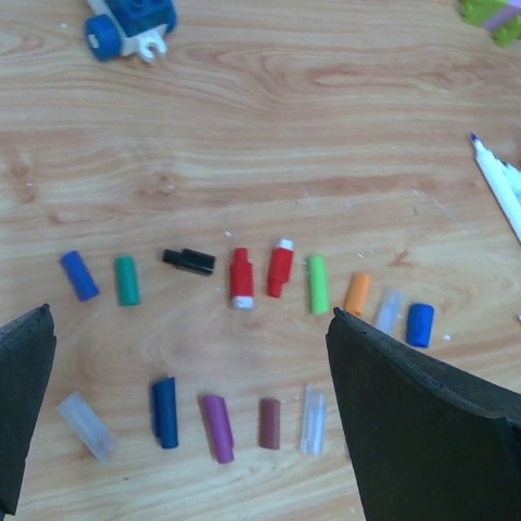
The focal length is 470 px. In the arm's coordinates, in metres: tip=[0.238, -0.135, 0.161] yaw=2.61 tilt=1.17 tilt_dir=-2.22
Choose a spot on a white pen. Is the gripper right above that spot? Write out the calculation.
White pen: at (490, 165)
Spot straight below the gripper: (123, 352)
Offset right in the picture ≈ 0.308 m
Offset up in the picture ≈ 0.168 m
Picture right, in the arm's axes = (cos(yaw), sin(yaw)) = (cos(2.61), sin(2.61)) = (-0.862, 0.507)
Picture up, in the arm's axes = (-sin(yaw), cos(yaw)) = (-0.507, -0.862)
Move = offset right × picture right + offset up × picture up = 0.308 × (-0.862, 0.507) + 0.168 × (-0.507, -0.862) = (-0.351, 0.011) m
Target = tip + move = (0.238, -0.135) + (-0.351, 0.011) = (-0.113, -0.124) m
Length of the move = √((-0.351)² + 0.011²) = 0.351 m
Lined up (within 0.02 m)? 0.351 ≥ 0.02, so no
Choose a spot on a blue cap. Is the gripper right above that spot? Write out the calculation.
Blue cap: at (71, 261)
Spot straight below the gripper: (123, 352)
Offset right in the picture ≈ -0.037 m
Offset up in the picture ≈ 0.053 m
Picture right, in the arm's axes = (cos(yaw), sin(yaw)) = (cos(2.61), sin(2.61)) = (-0.862, 0.507)
Picture up, in the arm's axes = (-sin(yaw), cos(yaw)) = (-0.507, -0.862)
Move = offset right × picture right + offset up × picture up = -0.037 × (-0.862, 0.507) + 0.053 × (-0.507, -0.862) = (0.005, -0.064) m
Target = tip + move = (0.238, -0.135) + (0.005, -0.064) = (0.243, -0.199) m
Length of the move = √(0.005² + (-0.064)²) = 0.064 m
Lined up (within 0.02 m)? 0.064 ≥ 0.02, so no
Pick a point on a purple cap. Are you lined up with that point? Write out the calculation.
Purple cap: at (215, 402)
Spot straight below the gripper: (123, 352)
Offset right in the picture ≈ 0.057 m
Offset up in the picture ≈ -0.029 m
Picture right, in the arm's axes = (cos(yaw), sin(yaw)) = (cos(2.61), sin(2.61)) = (-0.862, 0.507)
Picture up, in the arm's axes = (-sin(yaw), cos(yaw)) = (-0.507, -0.862)
Move = offset right × picture right + offset up × picture up = 0.057 × (-0.862, 0.507) + (-0.029) × (-0.507, -0.862) = (-0.034, 0.054) m
Target = tip + move = (0.238, -0.135) + (-0.034, 0.054) = (0.204, -0.081) m
Length of the move = √((-0.034)² + 0.054²) = 0.064 m
Lined up (within 0.02 m)? 0.064 ≥ 0.02, so no
